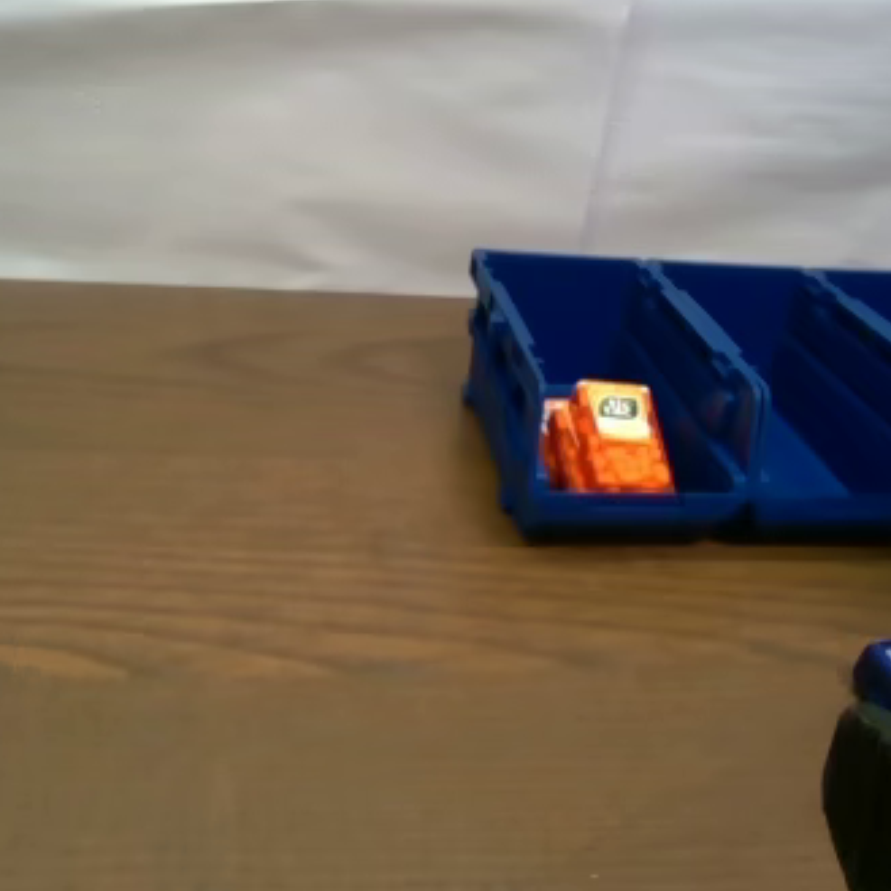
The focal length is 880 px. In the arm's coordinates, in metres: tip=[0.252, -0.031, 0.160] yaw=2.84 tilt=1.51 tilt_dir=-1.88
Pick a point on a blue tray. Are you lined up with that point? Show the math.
Blue tray: at (876, 404)
Spot straight below the gripper: below the picture
Gap right in the picture ≈ 0.234 m
Gap up in the picture ≈ 0.331 m
Picture right, in the arm's axes = (cos(yaw), sin(yaw)) = (cos(2.84), sin(2.84)) = (-0.955, 0.297)
Picture up, in the arm's axes = (-sin(yaw), cos(yaw)) = (-0.297, -0.955)
Move = gap right × picture right + gap up × picture up = 0.234 × (-0.955, 0.297) + 0.331 × (-0.297, -0.955) = (-0.322, -0.247) m
Target = tip + move = (0.252, -0.031) + (-0.322, -0.247) = (-0.070, -0.278) m
Length of the move = √((-0.322)² + (-0.247)²) = 0.406 m
Lined up (within 0.02 m)? 0.406 ≥ 0.02, so no
